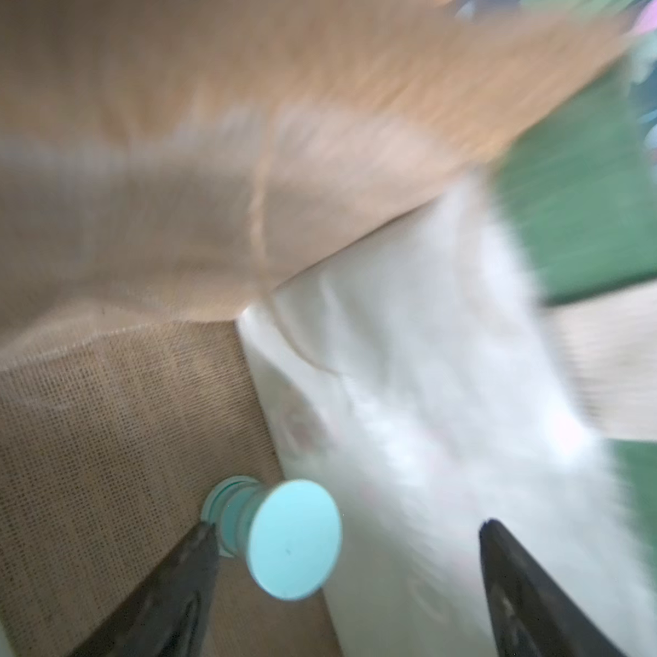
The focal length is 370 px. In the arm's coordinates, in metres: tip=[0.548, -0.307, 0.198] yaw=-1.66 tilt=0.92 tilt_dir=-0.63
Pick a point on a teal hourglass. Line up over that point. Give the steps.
Teal hourglass: at (286, 537)
Where the gripper would land: (204, 484)
Gap right in the picture ≈ 0.013 m
Gap up in the picture ≈ -0.014 m
Picture right, in the arm's axes = (cos(yaw), sin(yaw)) = (cos(-1.66), sin(-1.66)) = (-0.089, -0.996)
Picture up, in the arm's axes = (-sin(yaw), cos(yaw)) = (0.996, -0.089)
Move = gap right · picture right + gap up · picture up = 0.013 · (-0.089, -0.996) + (-0.014) · (0.996, -0.089) = (-0.015, -0.012) m
New position = tip + move = (0.548, -0.307) + (-0.015, -0.012) = (0.533, -0.319) m
Length of the move = √((-0.015)² + (-0.012)²) = 0.019 m
Lined up already (within 0.02 m)? 0.019 < 0.02, so yes
